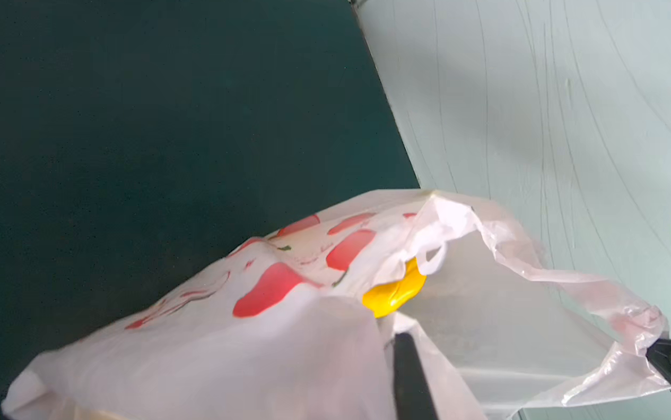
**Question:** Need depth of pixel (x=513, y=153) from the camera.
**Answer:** 58.4 centimeters

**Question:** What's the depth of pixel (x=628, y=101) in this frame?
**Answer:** 44.4 centimeters

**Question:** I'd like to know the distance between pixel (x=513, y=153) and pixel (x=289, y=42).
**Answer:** 41.7 centimeters

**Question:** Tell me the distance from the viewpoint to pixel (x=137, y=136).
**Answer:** 42.1 centimeters

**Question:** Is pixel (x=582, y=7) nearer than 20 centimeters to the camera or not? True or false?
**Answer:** False

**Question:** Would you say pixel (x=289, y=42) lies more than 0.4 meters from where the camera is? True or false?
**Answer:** True

